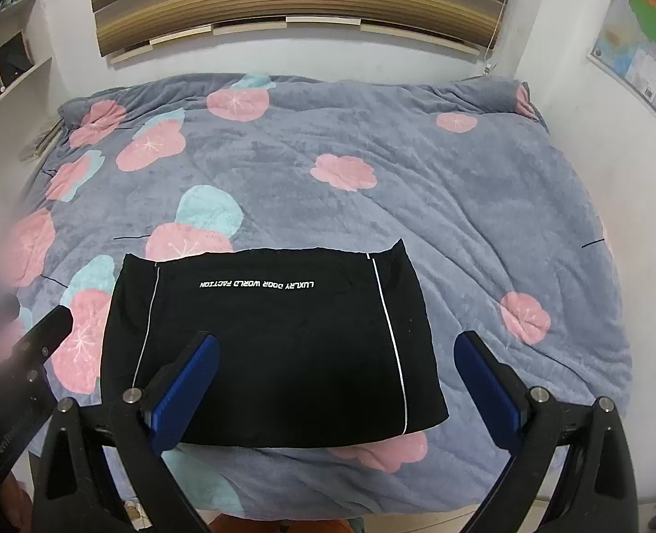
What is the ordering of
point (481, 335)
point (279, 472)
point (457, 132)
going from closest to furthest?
point (279, 472), point (481, 335), point (457, 132)

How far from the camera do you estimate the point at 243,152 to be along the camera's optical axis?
0.644 meters

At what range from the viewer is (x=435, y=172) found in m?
0.625

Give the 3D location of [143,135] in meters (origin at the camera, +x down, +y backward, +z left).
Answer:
(-0.407, -0.669, 0.587)

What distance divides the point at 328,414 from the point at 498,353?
1.060ft

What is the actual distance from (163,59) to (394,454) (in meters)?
1.270

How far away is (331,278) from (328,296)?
31 mm

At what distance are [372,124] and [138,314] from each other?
73.7 cm

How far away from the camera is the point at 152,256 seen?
1.636 ft

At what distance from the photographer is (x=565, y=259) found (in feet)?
1.410

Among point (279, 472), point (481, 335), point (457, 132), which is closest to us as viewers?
point (279, 472)

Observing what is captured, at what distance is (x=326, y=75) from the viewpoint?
2.701ft

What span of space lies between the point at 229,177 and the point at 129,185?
297 millimetres

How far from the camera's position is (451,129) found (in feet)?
2.192

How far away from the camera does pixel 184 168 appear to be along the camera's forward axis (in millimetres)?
615

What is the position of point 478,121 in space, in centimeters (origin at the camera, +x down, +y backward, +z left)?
(-41.5, -63.7, -42.9)

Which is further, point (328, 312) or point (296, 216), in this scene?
point (296, 216)

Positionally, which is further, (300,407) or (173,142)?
(173,142)

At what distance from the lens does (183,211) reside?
0.555m

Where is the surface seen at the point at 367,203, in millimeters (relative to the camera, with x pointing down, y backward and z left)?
(-134, -581, -84)

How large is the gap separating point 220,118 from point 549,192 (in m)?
0.917

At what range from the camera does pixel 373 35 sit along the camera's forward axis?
26.78 inches
